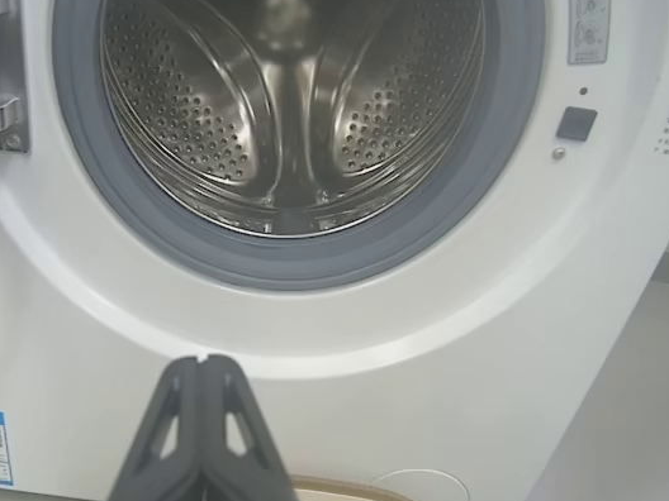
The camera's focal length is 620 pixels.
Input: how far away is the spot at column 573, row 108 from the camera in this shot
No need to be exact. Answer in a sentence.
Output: It's 45 centimeters away.
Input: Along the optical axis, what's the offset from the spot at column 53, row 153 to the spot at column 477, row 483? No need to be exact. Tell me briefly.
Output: Around 20 centimeters deeper.
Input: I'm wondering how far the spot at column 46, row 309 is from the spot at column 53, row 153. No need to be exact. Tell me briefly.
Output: Estimated: 13 centimeters.
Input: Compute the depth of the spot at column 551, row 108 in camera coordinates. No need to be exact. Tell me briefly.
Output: About 45 centimeters.
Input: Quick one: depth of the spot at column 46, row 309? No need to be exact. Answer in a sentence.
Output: It's 47 centimeters away.
